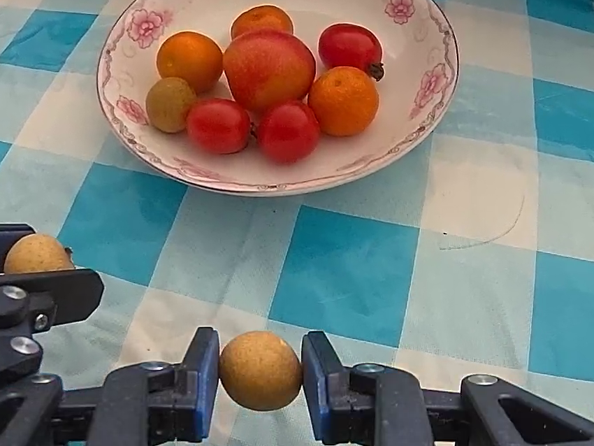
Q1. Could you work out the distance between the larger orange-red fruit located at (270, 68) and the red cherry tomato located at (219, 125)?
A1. 3.5 centimetres

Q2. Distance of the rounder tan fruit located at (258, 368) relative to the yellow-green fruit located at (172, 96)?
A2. 14.9 centimetres

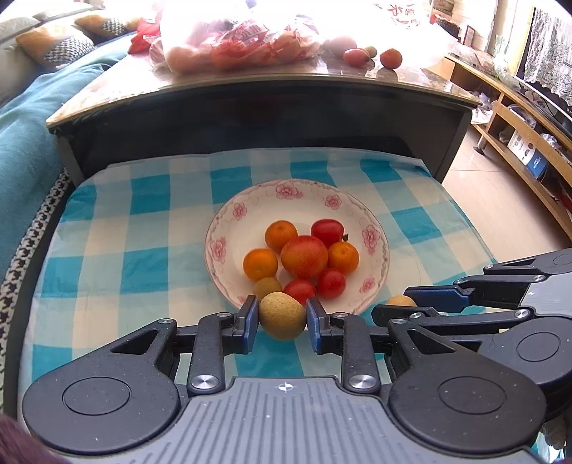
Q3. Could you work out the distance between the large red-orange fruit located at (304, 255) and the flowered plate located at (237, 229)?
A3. 8.8 centimetres

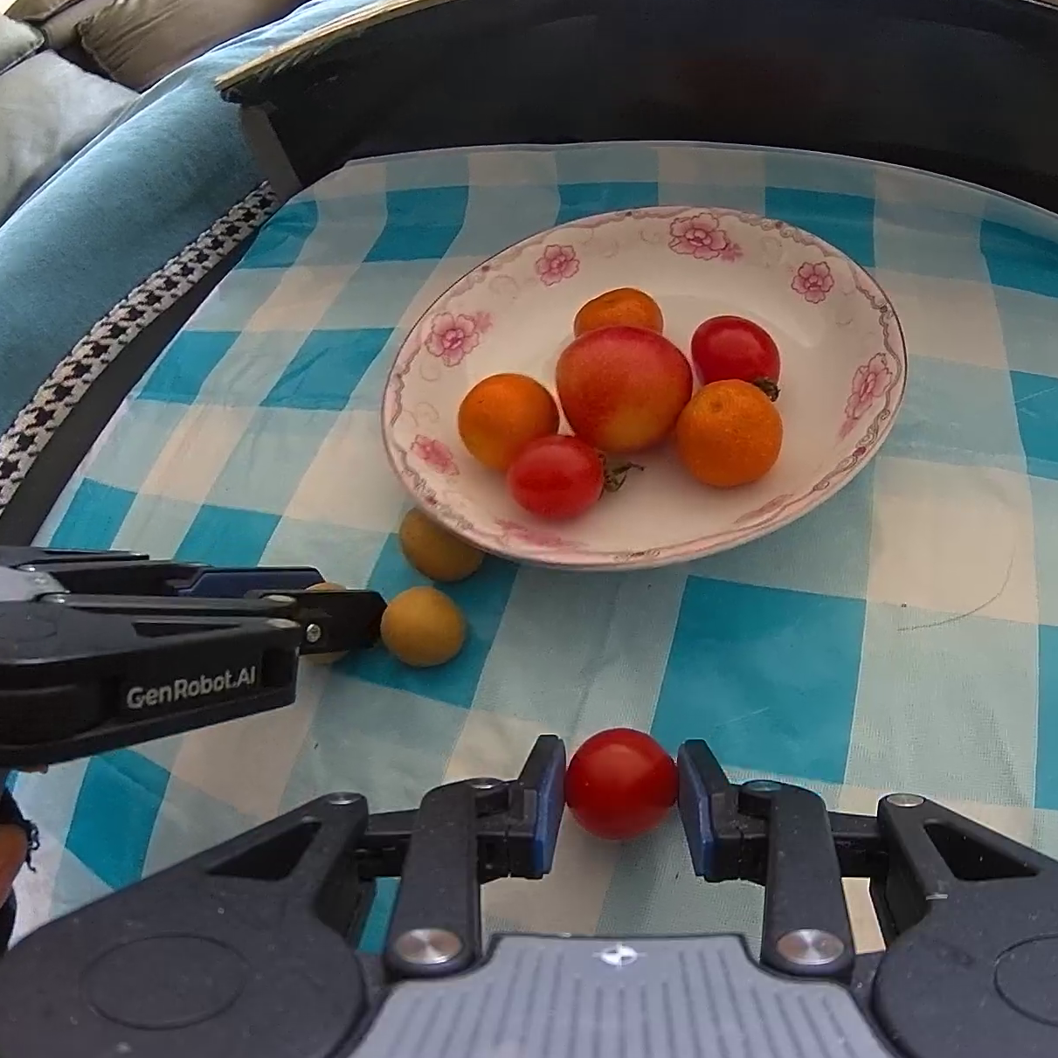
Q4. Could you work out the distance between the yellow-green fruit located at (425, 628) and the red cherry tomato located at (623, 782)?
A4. 8.9 centimetres

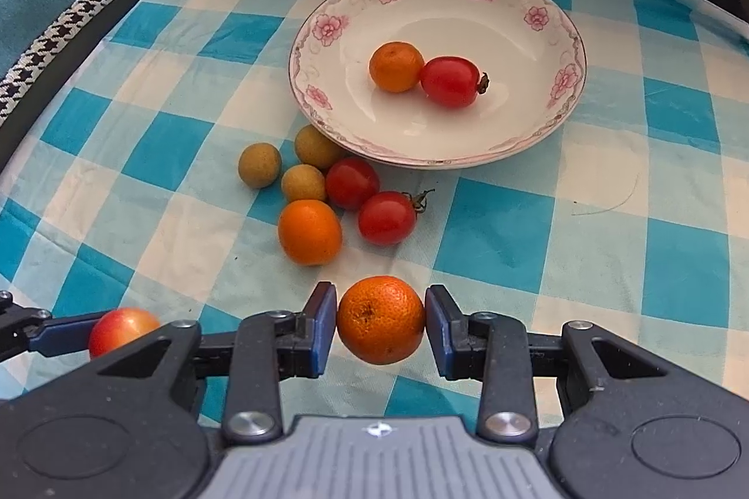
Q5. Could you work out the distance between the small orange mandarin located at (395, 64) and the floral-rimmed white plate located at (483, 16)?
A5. 9.3 centimetres

